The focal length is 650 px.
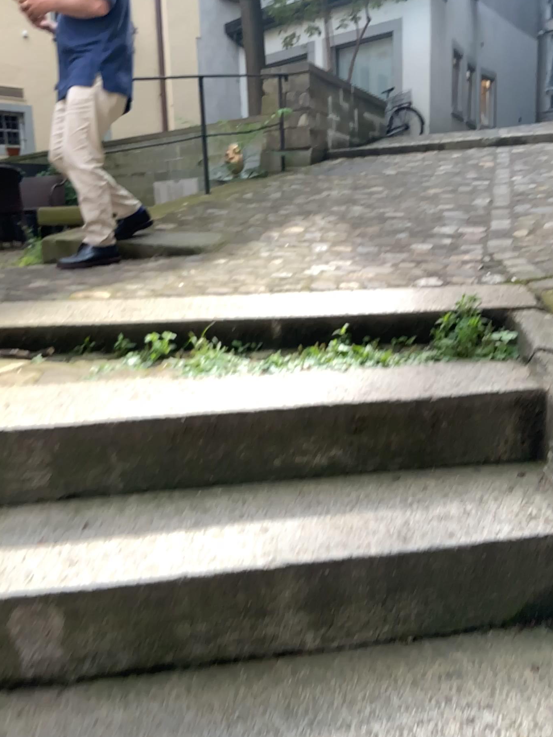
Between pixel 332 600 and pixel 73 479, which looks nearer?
pixel 332 600

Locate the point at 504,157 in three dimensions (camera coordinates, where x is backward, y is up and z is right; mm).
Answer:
(-4489, 1474, 1592)

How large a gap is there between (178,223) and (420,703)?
10.1ft

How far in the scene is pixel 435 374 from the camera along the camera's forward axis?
5.03 ft

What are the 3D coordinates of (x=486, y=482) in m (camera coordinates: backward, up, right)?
(-1.33, -0.23, 0.43)

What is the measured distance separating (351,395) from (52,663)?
0.76 meters

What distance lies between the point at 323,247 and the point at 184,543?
5.79 ft

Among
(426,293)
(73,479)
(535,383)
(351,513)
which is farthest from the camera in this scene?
(426,293)

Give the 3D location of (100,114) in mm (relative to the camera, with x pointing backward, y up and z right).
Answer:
(-2942, 1163, -807)

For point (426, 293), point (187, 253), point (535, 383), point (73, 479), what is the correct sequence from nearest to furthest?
point (73, 479), point (535, 383), point (426, 293), point (187, 253)

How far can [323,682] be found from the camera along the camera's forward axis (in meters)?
1.05

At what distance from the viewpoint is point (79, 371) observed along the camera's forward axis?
5.19 feet

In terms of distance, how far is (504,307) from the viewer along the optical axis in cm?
185

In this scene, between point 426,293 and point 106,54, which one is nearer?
point 426,293

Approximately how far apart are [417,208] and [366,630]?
8.47 ft

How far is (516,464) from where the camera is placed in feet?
4.69

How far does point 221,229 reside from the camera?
3302 millimetres

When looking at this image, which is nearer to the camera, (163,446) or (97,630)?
(97,630)

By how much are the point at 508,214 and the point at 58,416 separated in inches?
94.4

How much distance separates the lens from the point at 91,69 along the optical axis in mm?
2935

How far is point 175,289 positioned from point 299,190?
2.31 metres

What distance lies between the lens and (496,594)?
1.18 metres

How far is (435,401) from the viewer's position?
56.2 inches
